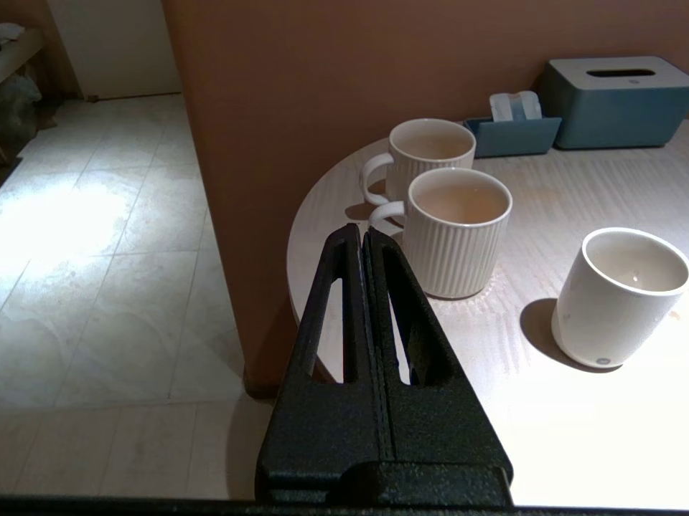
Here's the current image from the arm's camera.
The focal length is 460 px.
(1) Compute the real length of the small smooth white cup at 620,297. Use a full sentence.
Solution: The object referred to as the small smooth white cup at 620,297 is roughly 12.0 cm long.
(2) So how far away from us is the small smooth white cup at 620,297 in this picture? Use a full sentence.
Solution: The distance between the lens and the small smooth white cup at 620,297 is 32.9 cm.
